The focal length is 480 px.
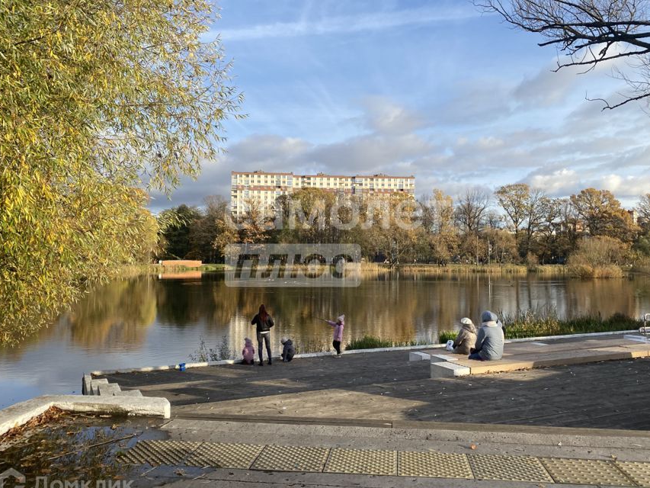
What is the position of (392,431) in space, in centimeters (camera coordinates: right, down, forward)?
(63, 176, 452)

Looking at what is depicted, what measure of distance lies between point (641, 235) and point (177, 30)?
209ft

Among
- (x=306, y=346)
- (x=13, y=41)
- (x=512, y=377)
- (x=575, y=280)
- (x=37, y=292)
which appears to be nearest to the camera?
(x=13, y=41)

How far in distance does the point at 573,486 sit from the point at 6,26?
622 cm

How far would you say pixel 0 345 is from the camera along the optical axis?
1534 cm

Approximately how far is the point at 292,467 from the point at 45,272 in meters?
3.40

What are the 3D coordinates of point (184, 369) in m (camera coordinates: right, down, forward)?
(-2.87, 2.55, 9.86)

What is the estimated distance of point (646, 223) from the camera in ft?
199

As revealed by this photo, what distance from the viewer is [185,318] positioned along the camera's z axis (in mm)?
22700

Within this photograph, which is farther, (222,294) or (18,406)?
(222,294)

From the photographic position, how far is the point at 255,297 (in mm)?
31549

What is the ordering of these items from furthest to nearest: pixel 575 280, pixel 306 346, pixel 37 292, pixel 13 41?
pixel 575 280, pixel 306 346, pixel 37 292, pixel 13 41

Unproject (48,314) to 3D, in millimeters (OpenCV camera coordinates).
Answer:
(-4108, 1049, 7229)

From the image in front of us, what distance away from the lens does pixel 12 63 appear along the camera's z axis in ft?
14.9

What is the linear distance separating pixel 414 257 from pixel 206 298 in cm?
3809

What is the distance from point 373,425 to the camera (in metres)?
4.83

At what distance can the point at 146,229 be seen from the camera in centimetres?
738

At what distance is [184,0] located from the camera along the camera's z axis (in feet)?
24.6

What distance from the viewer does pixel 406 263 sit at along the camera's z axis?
65416 mm

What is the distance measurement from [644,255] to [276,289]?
3756 centimetres

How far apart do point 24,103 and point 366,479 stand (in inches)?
179

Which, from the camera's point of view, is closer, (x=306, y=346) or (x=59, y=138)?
(x=59, y=138)

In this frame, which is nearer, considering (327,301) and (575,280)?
(327,301)
